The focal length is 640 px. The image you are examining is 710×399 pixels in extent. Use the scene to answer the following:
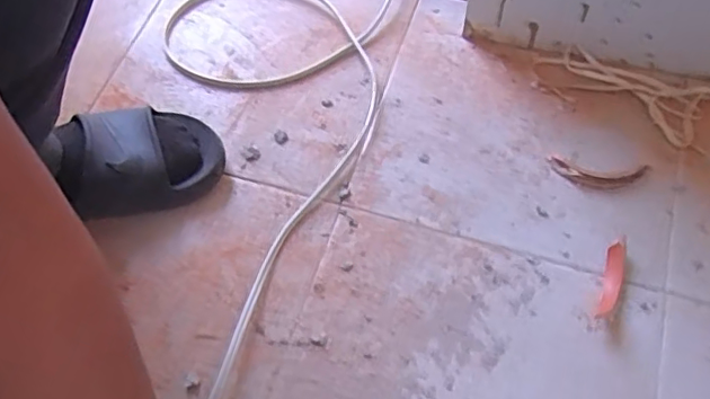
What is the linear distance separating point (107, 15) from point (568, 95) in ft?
1.81

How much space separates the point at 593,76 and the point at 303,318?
40.0cm

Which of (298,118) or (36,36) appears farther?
(298,118)

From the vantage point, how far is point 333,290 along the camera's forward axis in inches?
22.77

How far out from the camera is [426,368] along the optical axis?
54.0 centimetres

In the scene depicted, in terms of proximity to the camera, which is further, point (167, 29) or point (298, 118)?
point (167, 29)

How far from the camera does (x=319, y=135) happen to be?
2.170 feet

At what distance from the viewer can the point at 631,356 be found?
1.771 ft

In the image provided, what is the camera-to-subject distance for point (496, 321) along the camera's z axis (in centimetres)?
55.9

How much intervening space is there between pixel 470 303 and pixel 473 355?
46mm

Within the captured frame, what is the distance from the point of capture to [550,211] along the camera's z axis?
0.61 m

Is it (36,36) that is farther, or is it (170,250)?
(170,250)

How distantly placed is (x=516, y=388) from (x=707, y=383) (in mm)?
156

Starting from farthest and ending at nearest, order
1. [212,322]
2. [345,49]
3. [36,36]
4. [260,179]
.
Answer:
[345,49] → [260,179] → [212,322] → [36,36]

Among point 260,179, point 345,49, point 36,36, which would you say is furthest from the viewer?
point 345,49

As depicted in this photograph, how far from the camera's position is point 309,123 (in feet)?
2.20

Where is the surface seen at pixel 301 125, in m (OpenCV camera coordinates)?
(-0.057, -0.078, 0.670)

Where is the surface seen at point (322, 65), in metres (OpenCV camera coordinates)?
(-0.036, -0.149, 0.707)

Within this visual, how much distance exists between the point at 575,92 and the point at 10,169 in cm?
56.7

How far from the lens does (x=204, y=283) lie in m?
0.59

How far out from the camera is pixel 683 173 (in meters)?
0.62

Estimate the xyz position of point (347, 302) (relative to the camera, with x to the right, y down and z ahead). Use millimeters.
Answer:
(-7, 92, 571)

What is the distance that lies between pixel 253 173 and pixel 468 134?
8.82 inches
